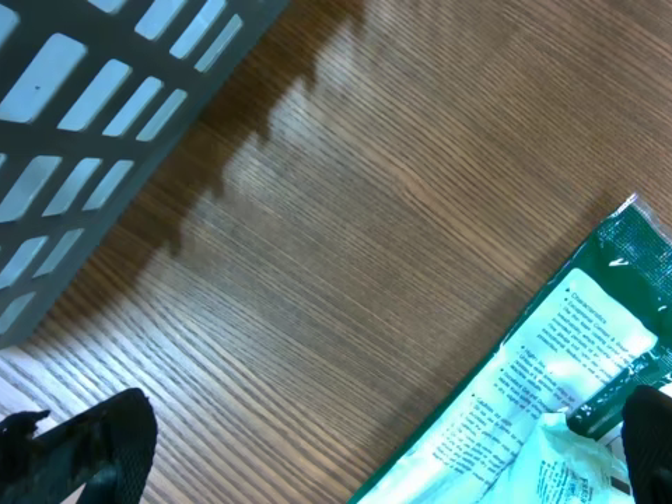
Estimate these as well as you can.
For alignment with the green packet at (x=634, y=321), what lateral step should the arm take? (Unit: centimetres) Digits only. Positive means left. -11.9
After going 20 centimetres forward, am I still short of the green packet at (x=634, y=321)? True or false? false
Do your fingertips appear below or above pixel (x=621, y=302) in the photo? below
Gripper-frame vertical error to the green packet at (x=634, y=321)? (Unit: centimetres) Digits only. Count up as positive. -5.5
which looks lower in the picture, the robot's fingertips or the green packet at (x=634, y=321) the robot's fingertips
